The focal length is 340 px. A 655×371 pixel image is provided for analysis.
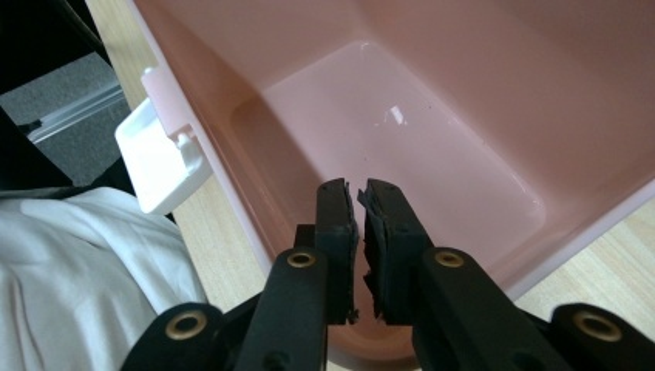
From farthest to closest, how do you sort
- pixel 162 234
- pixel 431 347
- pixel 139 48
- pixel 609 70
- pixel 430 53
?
1. pixel 139 48
2. pixel 162 234
3. pixel 430 53
4. pixel 609 70
5. pixel 431 347

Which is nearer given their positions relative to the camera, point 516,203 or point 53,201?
point 516,203

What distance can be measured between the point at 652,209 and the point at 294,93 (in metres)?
0.252

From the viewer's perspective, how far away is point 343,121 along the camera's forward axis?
25.8 cm

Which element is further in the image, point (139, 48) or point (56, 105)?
point (56, 105)

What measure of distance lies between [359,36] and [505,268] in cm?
21.4

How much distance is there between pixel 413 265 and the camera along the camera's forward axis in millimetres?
76

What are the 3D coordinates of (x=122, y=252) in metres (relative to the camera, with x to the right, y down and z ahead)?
(-0.154, 0.051, 0.251)

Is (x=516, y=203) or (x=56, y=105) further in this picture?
(x=56, y=105)

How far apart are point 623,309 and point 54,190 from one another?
0.454 meters

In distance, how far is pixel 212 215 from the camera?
0.236m

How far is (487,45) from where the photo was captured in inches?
7.71

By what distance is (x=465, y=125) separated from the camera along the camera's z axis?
24.3 centimetres

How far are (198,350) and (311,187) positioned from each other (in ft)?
0.611

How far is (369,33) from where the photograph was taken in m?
0.287

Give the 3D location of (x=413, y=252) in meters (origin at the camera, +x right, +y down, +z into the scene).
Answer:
(0.019, 0.015, 0.075)

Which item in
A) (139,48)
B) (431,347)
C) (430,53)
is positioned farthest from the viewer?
(139,48)

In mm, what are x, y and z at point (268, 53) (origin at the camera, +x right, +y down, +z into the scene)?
(-45, -101, 258)

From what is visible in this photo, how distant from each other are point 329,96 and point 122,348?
0.220 meters

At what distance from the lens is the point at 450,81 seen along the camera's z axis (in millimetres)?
239

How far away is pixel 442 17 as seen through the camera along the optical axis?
21.4 cm

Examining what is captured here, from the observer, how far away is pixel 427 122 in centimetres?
24.8

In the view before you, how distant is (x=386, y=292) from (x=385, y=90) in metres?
0.215
